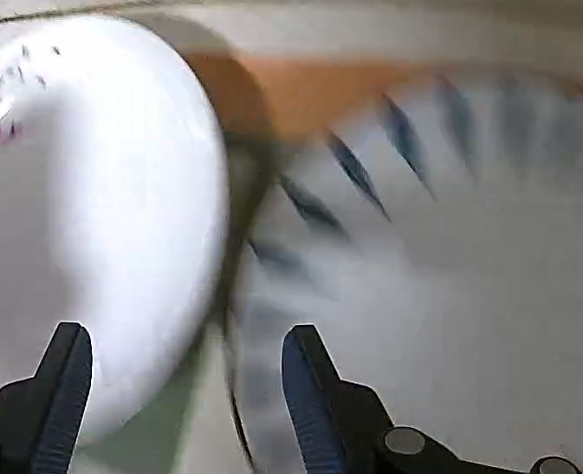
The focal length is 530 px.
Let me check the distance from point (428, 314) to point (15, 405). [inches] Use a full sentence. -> Going straight from point (428, 314) to point (15, 405) covers 6 in.
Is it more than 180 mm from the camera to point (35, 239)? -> yes
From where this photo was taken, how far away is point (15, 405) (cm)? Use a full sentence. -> From the lens, point (15, 405) is about 8 cm away.
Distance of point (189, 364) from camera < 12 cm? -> no
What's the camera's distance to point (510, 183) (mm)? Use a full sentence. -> From the lens, point (510, 183) is about 189 mm away.
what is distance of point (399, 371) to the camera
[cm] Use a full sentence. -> The camera sees point (399, 371) at a depth of 19 cm.
